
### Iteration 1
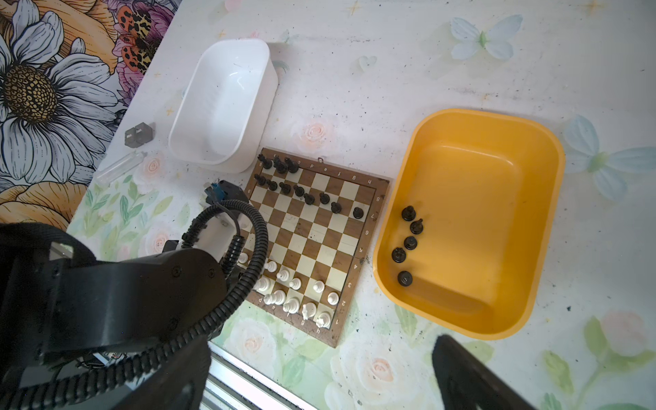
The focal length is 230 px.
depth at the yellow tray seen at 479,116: 0.288 m

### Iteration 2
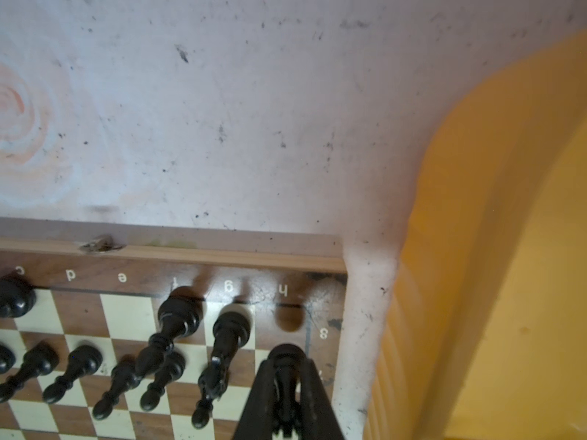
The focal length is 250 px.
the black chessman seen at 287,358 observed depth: 0.094 m

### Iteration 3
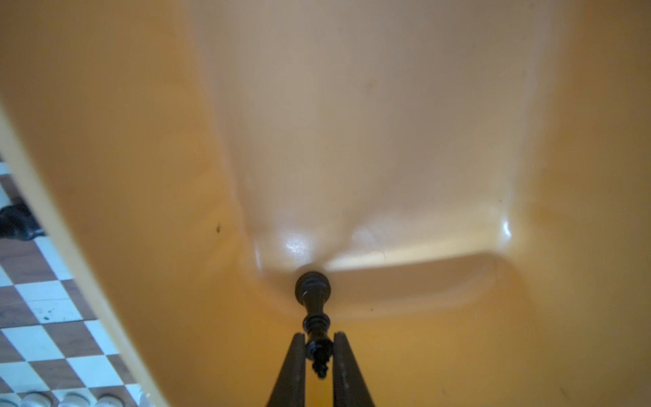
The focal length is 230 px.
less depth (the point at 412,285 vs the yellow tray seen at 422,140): the yellow tray seen at 422,140
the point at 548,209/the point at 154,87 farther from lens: the point at 548,209
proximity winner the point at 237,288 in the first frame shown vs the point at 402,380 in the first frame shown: the point at 237,288 in the first frame shown
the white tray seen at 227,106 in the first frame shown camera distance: 0.497 m
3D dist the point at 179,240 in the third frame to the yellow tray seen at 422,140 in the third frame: 0.103 m
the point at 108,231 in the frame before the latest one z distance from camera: 0.123 m
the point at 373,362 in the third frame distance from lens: 0.110 m
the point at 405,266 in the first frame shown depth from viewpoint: 0.326 m
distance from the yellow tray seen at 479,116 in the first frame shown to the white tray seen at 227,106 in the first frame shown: 0.465 m
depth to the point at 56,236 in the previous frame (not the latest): 0.124 m
